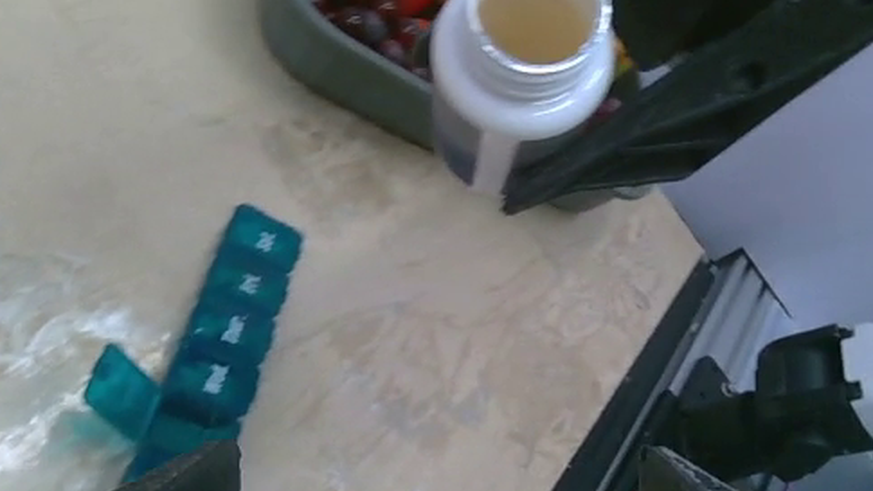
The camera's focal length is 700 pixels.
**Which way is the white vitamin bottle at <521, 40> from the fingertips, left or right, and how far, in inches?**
Right by 0.8 in.

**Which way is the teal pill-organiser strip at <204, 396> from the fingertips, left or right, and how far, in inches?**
Left by 4.5 in.

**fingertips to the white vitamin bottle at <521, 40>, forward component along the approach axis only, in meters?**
0.102 m.

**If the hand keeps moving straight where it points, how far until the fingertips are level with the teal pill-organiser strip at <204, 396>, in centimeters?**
11.6 cm.

